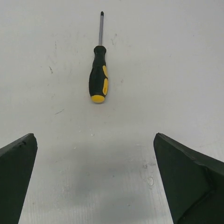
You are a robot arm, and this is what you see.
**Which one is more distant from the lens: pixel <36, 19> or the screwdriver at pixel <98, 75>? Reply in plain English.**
Comparing the screwdriver at pixel <98, 75> and pixel <36, 19>, the more distant object is pixel <36, 19>.

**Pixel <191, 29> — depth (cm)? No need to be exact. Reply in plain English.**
From the viewpoint of this photo, pixel <191, 29> is 31 cm away.

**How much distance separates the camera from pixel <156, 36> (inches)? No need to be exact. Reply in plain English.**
The z-distance from the camera to pixel <156, 36> is 12 in.

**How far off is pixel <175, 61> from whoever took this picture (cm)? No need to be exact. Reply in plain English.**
Pixel <175, 61> is at a depth of 29 cm.

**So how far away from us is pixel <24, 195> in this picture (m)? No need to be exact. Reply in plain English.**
Pixel <24, 195> appears at a camera distance of 0.12 m.

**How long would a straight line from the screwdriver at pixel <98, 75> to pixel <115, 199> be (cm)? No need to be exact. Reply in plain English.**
Taking depth into account, the screwdriver at pixel <98, 75> and pixel <115, 199> are 16 cm apart.

